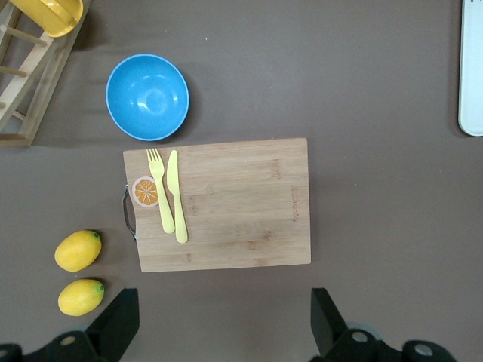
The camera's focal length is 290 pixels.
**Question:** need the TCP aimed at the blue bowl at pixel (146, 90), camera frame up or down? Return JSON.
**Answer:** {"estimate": "up"}

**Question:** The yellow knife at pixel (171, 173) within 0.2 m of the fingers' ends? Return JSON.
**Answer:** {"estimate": false}

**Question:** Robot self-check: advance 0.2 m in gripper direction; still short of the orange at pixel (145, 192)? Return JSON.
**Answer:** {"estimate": true}

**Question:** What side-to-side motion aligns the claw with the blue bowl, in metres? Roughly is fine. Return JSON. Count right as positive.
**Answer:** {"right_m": -0.16}

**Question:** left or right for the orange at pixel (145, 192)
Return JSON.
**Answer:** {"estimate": "left"}

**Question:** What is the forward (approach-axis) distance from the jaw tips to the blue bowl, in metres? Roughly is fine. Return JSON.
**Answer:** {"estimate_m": 0.35}

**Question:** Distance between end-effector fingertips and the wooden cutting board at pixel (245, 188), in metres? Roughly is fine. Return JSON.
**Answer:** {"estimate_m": 0.37}

